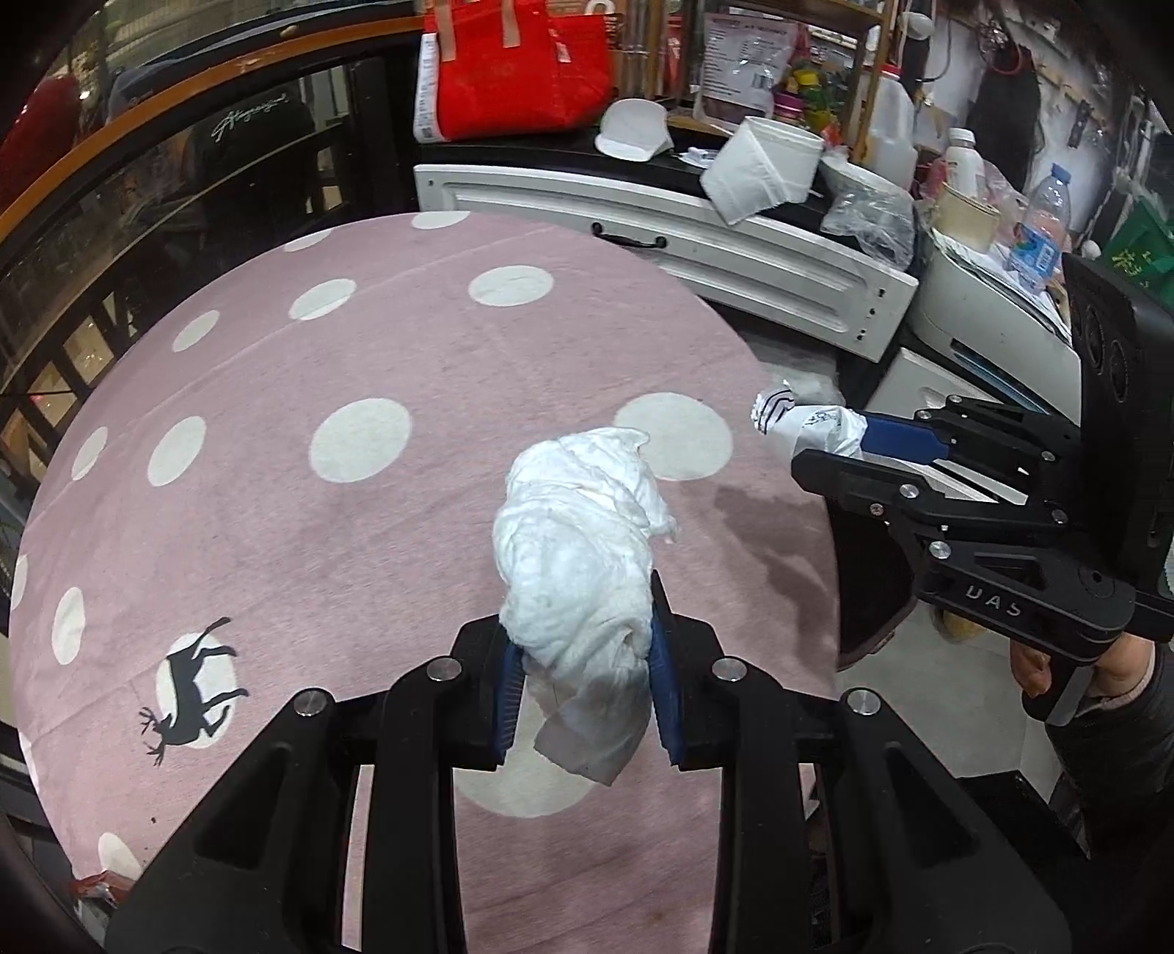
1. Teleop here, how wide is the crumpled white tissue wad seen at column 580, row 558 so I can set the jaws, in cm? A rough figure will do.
3 centimeters
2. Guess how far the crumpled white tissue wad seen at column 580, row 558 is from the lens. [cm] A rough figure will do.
10 centimeters
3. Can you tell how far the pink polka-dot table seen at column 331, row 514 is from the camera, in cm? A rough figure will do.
22 centimeters
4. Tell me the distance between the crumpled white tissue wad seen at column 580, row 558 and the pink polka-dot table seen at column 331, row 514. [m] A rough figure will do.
0.19 meters
